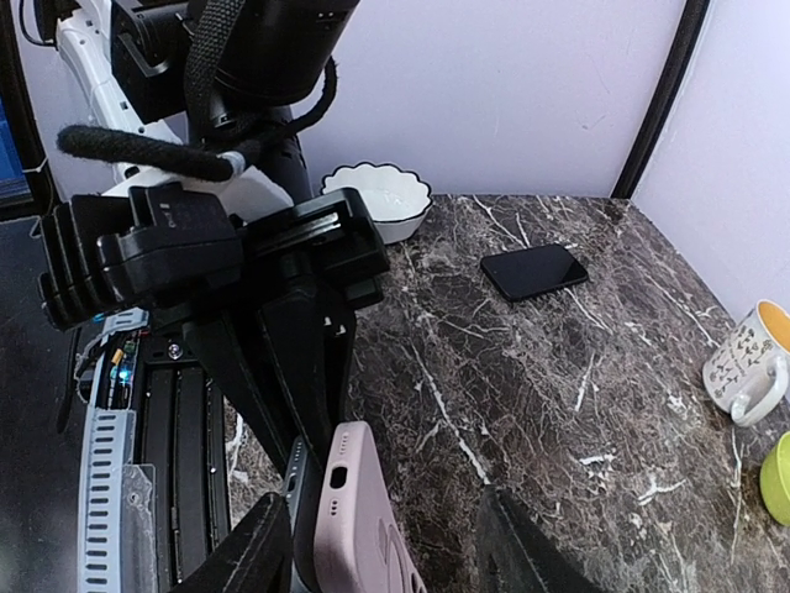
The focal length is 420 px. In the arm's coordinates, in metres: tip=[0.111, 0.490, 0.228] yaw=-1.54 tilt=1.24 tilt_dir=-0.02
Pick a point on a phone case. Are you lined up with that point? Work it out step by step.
Phone case: at (361, 552)
Where the gripper would land if it went straight down: (371, 537)
Error right in the picture ~ -0.003 m
Error up in the picture ~ -0.006 m
Picture right, in the arm's axes = (cos(yaw), sin(yaw)) = (cos(-1.54), sin(-1.54)) = (0.031, -1.000)
Picture up, in the arm's axes = (-sin(yaw), cos(yaw)) = (1.000, 0.031)
Move = error right * picture right + error up * picture up = -0.003 * (0.031, -1.000) + (-0.006) * (1.000, 0.031) = (-0.006, 0.003) m
Goal = tip + move = (0.111, 0.490) + (-0.006, 0.003) = (0.105, 0.493) m
Length of the move = sqrt((-0.006)**2 + 0.003**2) = 0.007 m
Lined up (within 0.02 m)? 0.007 < 0.02, so yes
